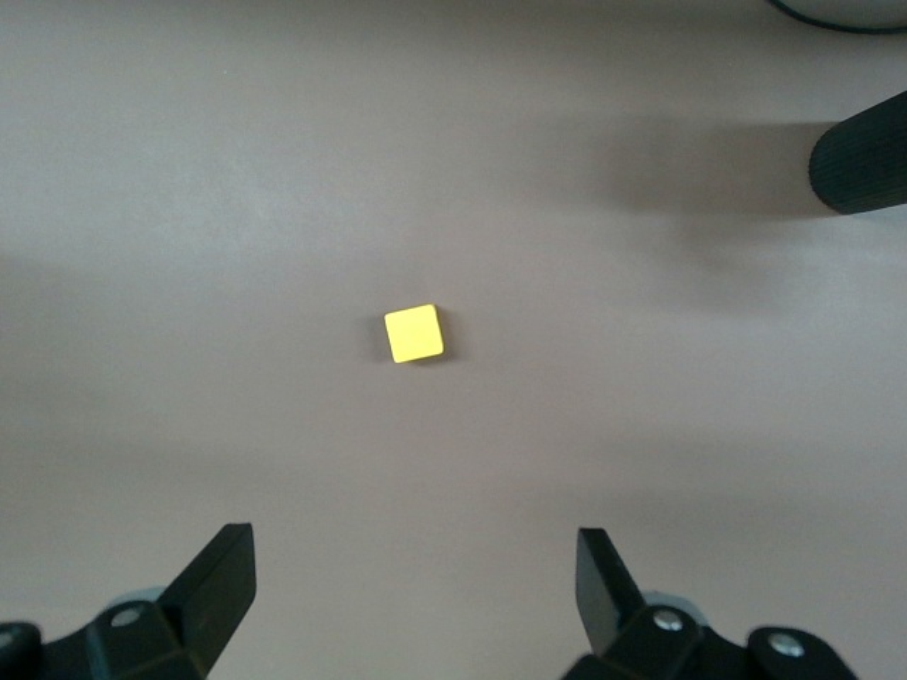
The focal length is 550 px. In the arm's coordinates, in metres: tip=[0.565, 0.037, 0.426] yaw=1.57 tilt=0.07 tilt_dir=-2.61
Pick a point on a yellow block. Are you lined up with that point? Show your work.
Yellow block: pixel (414, 329)
Where the gripper would land: (457, 374)
Gap right in the image ≈ -0.041 m
Gap up in the image ≈ 0.051 m
Image right, in the arm's axes = (cos(yaw), sin(yaw)) = (cos(1.57), sin(1.57)) = (0.001, 1.000)
Image up, in the arm's axes = (-sin(yaw), cos(yaw)) = (-1.000, 0.001)
Move = gap right × image right + gap up × image up = -0.041 × (0.001, 1.000) + 0.051 × (-1.000, 0.001) = (-0.051, -0.041) m
Target = tip + move = (0.565, 0.037) + (-0.051, -0.041) = (0.514, -0.004) m
Distance to move = √((-0.051)² + (-0.041)²) = 0.065 m
Lined up (within 0.02 m)? 0.065 ≥ 0.02, so no
